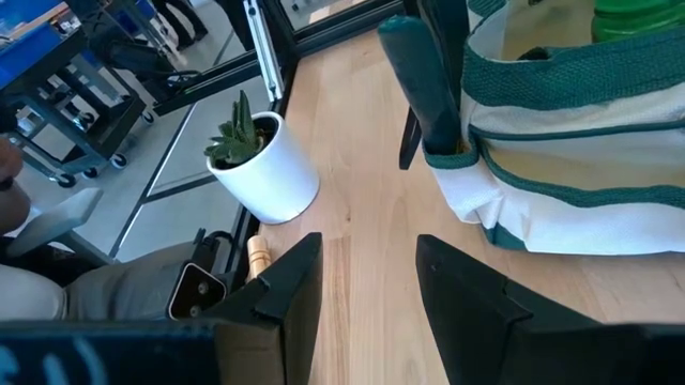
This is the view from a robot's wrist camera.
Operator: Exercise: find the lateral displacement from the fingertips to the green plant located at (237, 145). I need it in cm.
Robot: left by 9.5 centimeters
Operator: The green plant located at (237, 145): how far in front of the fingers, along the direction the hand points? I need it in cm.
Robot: around 17.8 centimeters
